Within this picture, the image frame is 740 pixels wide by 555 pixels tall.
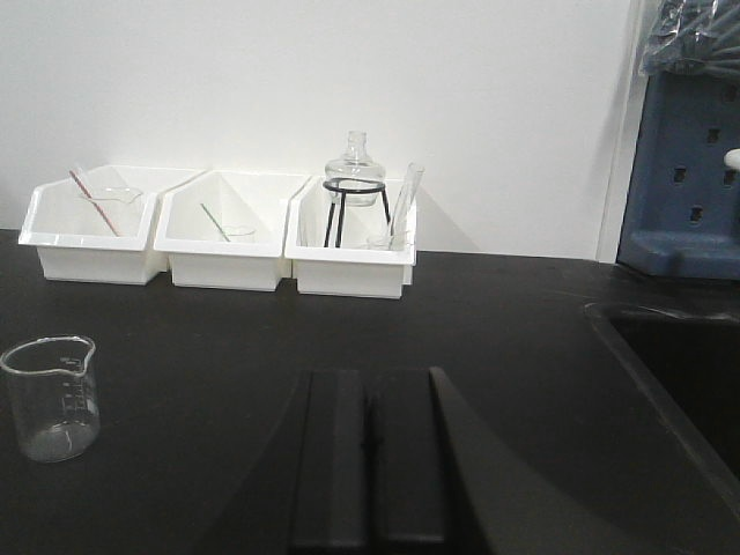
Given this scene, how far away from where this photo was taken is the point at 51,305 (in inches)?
26.36

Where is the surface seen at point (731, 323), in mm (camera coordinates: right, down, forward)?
(449, 80, 714)

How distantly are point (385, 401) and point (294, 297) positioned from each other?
63.6cm

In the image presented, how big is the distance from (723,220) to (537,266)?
1.052 ft

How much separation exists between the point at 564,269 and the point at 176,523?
2.272 ft

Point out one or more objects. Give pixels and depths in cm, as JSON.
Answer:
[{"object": "sunken sink", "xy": [683, 371], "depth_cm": 60.9}, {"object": "blue box", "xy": [683, 174], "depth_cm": 90.7}]

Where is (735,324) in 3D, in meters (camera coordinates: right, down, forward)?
(0.456, 0.082, 0.715)

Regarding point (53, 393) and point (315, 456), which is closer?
point (315, 456)

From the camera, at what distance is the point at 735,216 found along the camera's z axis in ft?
3.05

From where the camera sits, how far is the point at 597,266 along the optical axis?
0.91 meters

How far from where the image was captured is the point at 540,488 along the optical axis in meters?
0.08

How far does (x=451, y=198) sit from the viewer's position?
0.95 metres

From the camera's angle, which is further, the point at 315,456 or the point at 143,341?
the point at 143,341

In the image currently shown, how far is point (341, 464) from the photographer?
0.08 metres

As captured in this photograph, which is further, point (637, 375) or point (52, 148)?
point (52, 148)

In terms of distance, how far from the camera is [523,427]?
481mm

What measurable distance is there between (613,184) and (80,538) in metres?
0.87

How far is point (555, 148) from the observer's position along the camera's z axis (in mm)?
924
